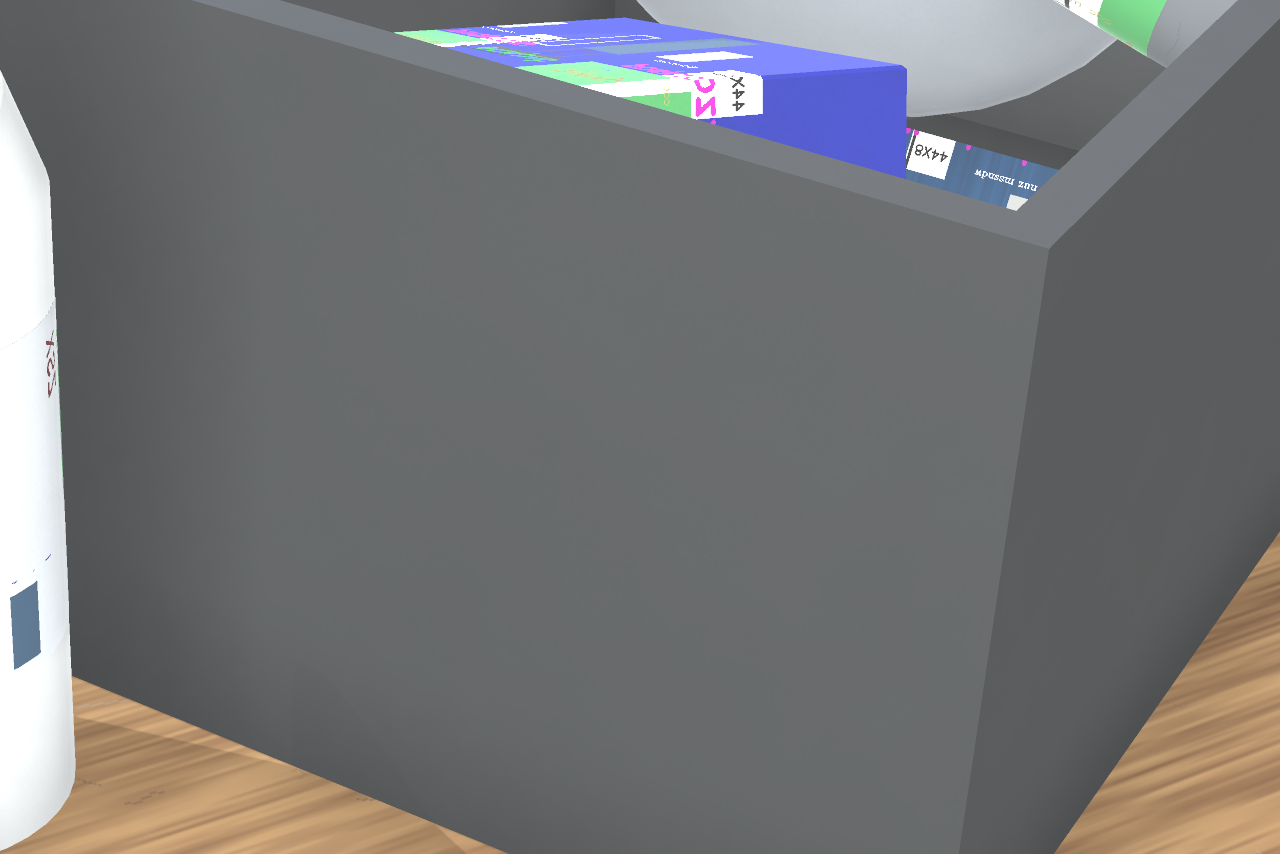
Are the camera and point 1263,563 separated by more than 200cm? Nope
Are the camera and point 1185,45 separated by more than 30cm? Yep
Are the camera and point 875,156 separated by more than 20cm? Yep
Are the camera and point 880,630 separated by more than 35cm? Yep
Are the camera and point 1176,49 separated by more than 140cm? Nope
